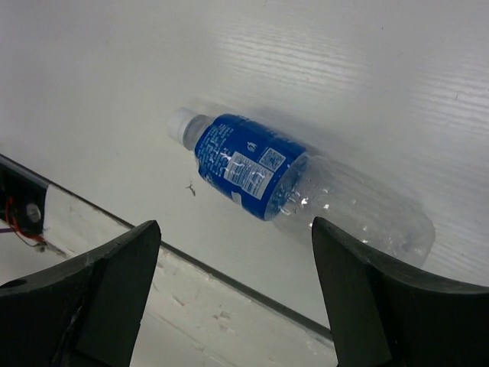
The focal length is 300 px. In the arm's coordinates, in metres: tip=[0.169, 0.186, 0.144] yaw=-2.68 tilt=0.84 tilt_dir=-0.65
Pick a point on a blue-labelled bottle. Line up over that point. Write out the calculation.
Blue-labelled bottle: at (265, 171)
Where the gripper would land: (285, 199)
Error right in the picture ≈ -0.008 m
Error up in the picture ≈ 0.021 m
Picture right, in the arm's axes = (cos(yaw), sin(yaw)) = (cos(-2.68), sin(-2.68)) = (-0.895, -0.445)
Picture up, in the arm's axes = (-sin(yaw), cos(yaw)) = (0.445, -0.895)
Move = error right × picture right + error up × picture up = -0.008 × (-0.895, -0.445) + 0.021 × (0.445, -0.895) = (0.017, -0.015) m
Goal = tip + move = (0.169, 0.186) + (0.017, -0.015) = (0.186, 0.171) m
Length of the move = √(0.017² + (-0.015)²) = 0.023 m
Lined up already (within 0.02 m)? 0.023 ≥ 0.02, so no
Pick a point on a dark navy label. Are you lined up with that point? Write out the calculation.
Dark navy label: at (243, 157)
Where the gripper would land: (285, 199)
Error right in the picture ≈ -0.024 m
Error up in the picture ≈ 0.031 m
Picture right, in the arm's axes = (cos(yaw), sin(yaw)) = (cos(-2.68), sin(-2.68)) = (-0.895, -0.445)
Picture up, in the arm's axes = (-sin(yaw), cos(yaw)) = (0.445, -0.895)
Move = error right × picture right + error up × picture up = -0.024 × (-0.895, -0.445) + 0.031 × (0.445, -0.895) = (0.035, -0.017) m
Goal = tip + move = (0.169, 0.186) + (0.035, -0.017) = (0.204, 0.169) m
Length of the move = √(0.035² + (-0.017)²) = 0.039 m
Lined up (within 0.02 m)? 0.039 ≥ 0.02, so no
